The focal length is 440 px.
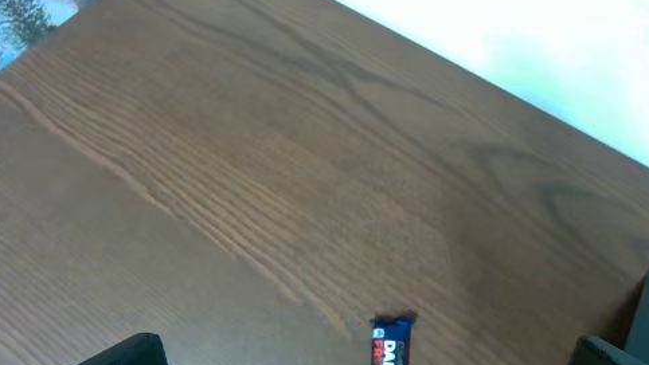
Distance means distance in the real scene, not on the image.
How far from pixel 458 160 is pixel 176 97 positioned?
0.334 meters

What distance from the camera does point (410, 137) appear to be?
0.499 metres

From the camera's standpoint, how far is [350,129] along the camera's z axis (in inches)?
19.90

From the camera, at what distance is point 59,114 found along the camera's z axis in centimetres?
52.0

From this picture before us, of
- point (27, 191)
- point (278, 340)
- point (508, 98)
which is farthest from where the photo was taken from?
point (508, 98)

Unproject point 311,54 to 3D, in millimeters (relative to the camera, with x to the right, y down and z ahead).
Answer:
(-15, -160, 556)

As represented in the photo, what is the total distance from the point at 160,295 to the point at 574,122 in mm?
498

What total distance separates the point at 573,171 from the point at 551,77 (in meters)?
0.110

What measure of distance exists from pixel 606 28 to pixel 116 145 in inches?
20.57

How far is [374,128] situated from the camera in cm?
50.6

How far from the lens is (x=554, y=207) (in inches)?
17.97

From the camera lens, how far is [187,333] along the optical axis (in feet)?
1.342

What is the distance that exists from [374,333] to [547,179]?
264 millimetres

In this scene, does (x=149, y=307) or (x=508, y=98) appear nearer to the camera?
(x=149, y=307)

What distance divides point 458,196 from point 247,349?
0.265 m

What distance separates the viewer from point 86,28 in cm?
57.8

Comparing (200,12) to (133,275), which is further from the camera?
(200,12)

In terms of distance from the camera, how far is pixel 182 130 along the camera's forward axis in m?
0.508

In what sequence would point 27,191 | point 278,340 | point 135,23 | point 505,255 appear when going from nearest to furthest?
1. point 278,340
2. point 505,255
3. point 27,191
4. point 135,23

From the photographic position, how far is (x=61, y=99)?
53.0 cm

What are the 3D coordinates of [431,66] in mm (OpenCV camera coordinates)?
(136, -146, 546)

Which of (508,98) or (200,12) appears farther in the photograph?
(200,12)

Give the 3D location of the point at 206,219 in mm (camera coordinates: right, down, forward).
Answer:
(-120, 38, 460)
